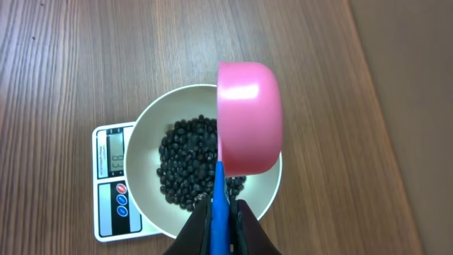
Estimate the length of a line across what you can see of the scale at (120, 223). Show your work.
Physical size ≈ 15.3 cm
Edges: (108, 125), (127, 238)
Apparent size = sqrt((127 - 108)^2 + (238 - 125)^2) = 115 px
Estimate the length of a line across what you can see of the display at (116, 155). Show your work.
Physical size ≈ 5.1 cm
Edges: (116, 134), (117, 171)
Apparent size = sqrt((117 - 116)^2 + (171 - 134)^2) = 37 px
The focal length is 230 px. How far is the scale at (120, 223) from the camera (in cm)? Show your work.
Depth = focal length * physical size / apparent size = 230 * 15.3 / 115 = 30.6 cm
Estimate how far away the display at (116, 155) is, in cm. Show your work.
Depth = focal length * physical size / apparent size = 230 * 5.1 / 37 = 31.7 cm
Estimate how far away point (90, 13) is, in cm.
37.8
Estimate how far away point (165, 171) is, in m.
0.29
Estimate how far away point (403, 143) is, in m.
0.38
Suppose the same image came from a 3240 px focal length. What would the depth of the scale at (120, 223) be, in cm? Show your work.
Depth = focal length * physical size / apparent size = 3240 * 15.3 / 115 = 431.1 cm
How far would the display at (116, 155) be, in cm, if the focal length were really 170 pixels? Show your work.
Depth = focal length * physical size / apparent size = 170 * 5.1 / 37 = 23.4 cm
